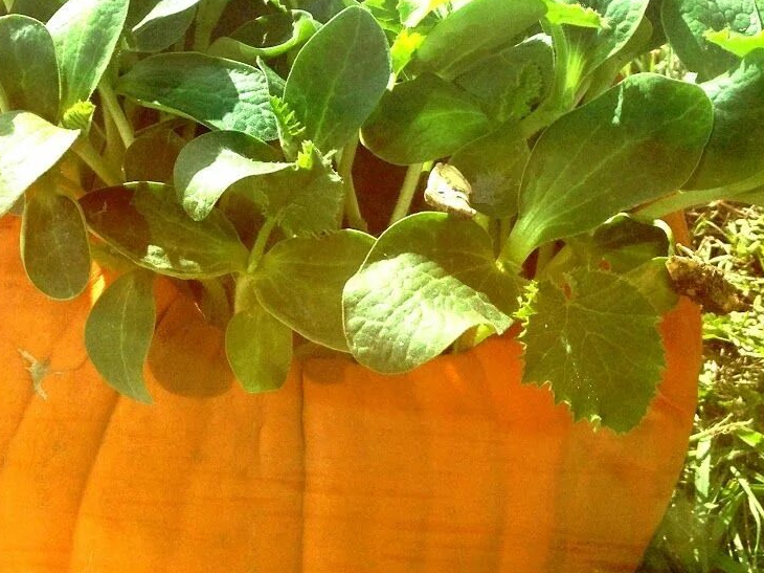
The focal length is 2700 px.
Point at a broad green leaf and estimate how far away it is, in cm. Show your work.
Location: (610, 158)
Opposite edges: (507, 246), (704, 91)
Size in the image = √((704 - 507)² + (246 - 91)²) = 251 px
Actual size ≈ 8.3 cm
Distance from the camera = focal length × actual size / size in the image = 2700 × 8.3 / 251 = 89.3 cm
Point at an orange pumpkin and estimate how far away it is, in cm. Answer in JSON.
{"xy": [182, 503], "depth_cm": 94.1}
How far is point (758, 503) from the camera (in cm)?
114.8
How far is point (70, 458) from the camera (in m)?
0.949
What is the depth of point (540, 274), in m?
0.932
